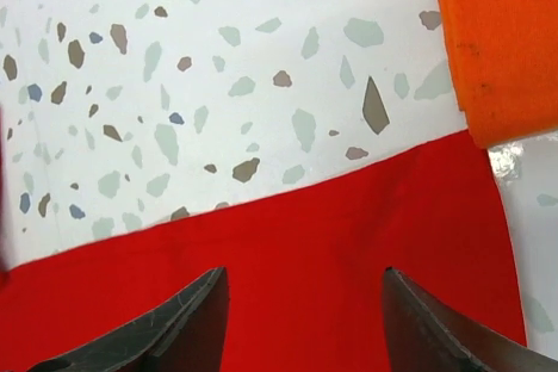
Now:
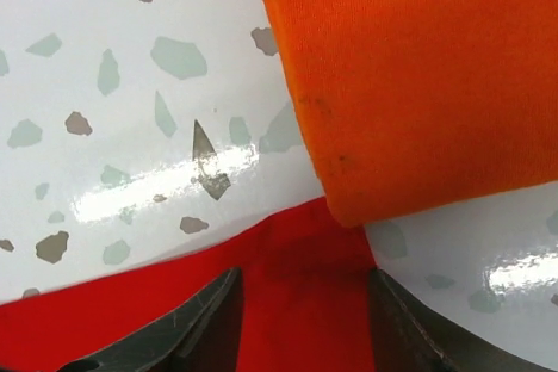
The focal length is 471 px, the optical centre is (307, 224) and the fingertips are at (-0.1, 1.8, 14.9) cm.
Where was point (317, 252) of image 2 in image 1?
[450, 174]
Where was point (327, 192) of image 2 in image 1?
[468, 117]
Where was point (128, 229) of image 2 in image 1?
[305, 156]
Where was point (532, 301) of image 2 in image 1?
out of view
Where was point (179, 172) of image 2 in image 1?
[351, 113]
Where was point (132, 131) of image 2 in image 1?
[321, 84]
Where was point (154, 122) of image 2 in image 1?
[339, 77]
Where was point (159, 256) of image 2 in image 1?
[326, 177]
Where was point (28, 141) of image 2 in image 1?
[243, 91]
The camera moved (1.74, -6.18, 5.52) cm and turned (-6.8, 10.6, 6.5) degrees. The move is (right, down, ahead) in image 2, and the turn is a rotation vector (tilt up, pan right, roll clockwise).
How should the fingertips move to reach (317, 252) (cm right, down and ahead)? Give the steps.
In image 1: (450, 174)
Lens distortion: small
Without the rotation = (450, 174) rotated by (6.8, -10.6, -6.5) degrees = (351, 108)
Disparity in y = 108 - 252 = -144 px
Pixels from centre = 108 - 224 = -116 px
Depth = (focal length × move down - pixels from centre × move ahead) / disparity = (471 × (-6.18) - (-116) × 5.52) / (-144) = (-2910.78 - (-640.32)) / (-144) = -2270.46 / (-144) = 15.8 cm
Right of the camera = (x - centre x) × depth / focal length = (317 - 307) × 15.8 / 471 = 0.3 cm
Down from the camera = (y - centre y) × depth / focal length = (252 - 224) × 15.8 / 471 = 0.9 cm
Offset = (right, down, depth) - fingertips = (0.3, 0.9, 15.8) - (-0.1, 1.8, 14.9) = (0.4, -0.9, 0.9) cm
Would closing now pinch that exact spot? maybe
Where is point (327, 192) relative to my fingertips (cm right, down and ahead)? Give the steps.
In image 1: (468, 117)
Lens distortion: small
Without the rotation = (468, 117) rotated by (6.8, -10.6, -6.5) degrees = (364, 49)
Disparity in y = 49 - 192 = -143 px
Pixels from centre = 49 - 224 = -175 px
Depth = (focal length × move down - pixels from centre × move ahead) / disparity = (471 × (-6.18) - (-175) × 5.52) / (-143) = (-2910.78 - (-966)) / (-143) = -1944.78 / (-143) = 13.6 cm
Right of the camera = (x - centre x) × depth / focal length = (327 - 307) × 13.6 / 471 = 0.6 cm
Down from the camera = (y - centre y) × depth / focal length = (192 - 224) × 13.6 / 471 = -0.9 cm
Offset = (right, down, depth) - fingertips = (0.6, -0.9, 13.6) - (-0.1, 1.8, 14.9) = (0.7, -2.7, -1.3) cm
Would closing now pinch that exact spot? no
